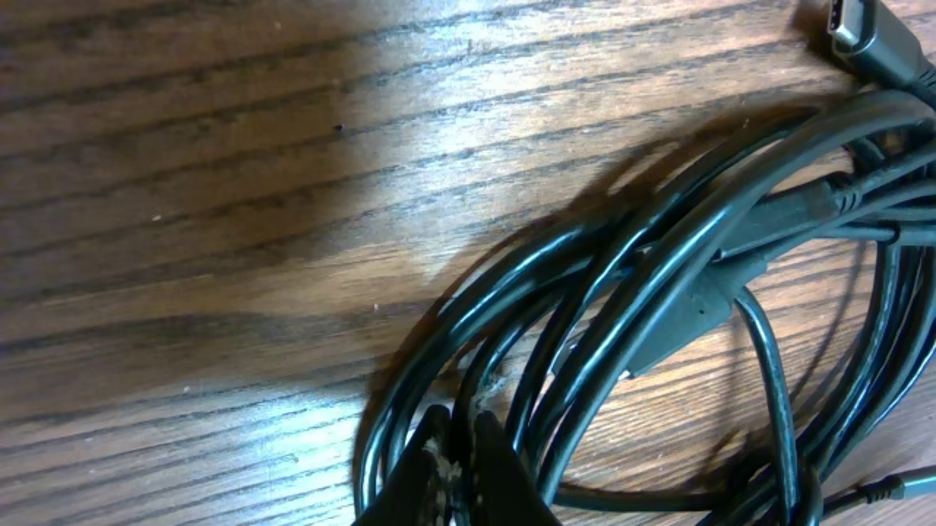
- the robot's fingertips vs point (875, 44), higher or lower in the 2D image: lower
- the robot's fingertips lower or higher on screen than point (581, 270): lower
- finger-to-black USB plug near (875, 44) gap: 0.111 metres
